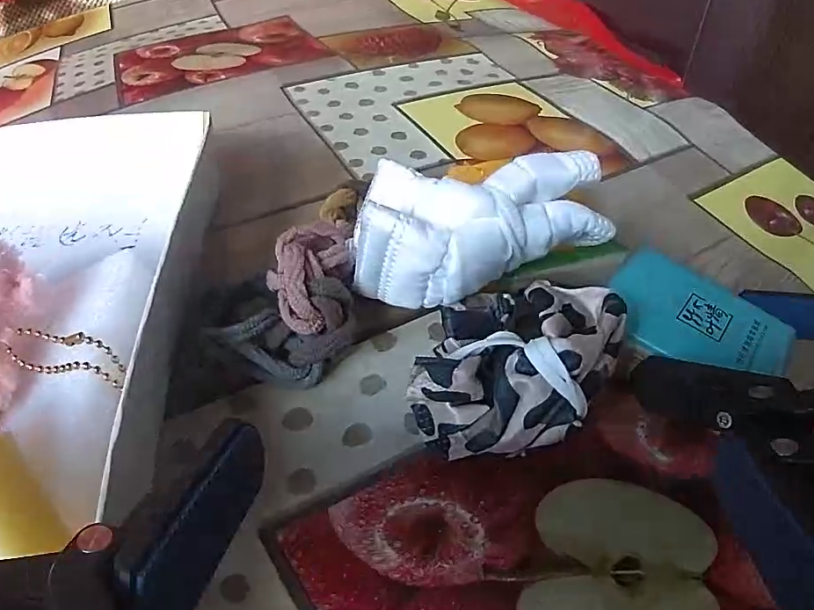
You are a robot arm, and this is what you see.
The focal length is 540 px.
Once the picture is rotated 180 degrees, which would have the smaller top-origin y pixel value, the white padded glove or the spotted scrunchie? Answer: The spotted scrunchie.
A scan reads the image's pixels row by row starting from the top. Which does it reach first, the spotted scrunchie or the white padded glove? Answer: The white padded glove.
